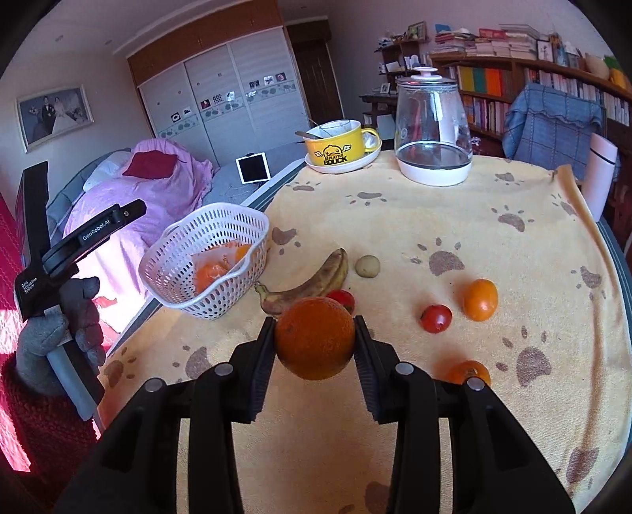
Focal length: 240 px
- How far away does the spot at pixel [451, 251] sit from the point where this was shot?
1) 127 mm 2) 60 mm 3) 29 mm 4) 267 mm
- 4) 267 mm
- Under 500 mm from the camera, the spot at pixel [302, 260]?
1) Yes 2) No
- 1) Yes
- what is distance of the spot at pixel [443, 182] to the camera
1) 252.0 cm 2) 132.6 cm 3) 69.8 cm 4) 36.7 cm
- 4) 36.7 cm
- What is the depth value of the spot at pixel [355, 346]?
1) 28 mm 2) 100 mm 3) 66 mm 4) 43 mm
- 2) 100 mm
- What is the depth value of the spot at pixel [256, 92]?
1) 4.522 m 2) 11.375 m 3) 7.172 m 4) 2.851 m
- 4) 2.851 m
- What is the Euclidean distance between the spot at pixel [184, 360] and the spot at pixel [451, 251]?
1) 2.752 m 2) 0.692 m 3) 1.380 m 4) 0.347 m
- 4) 0.347 m
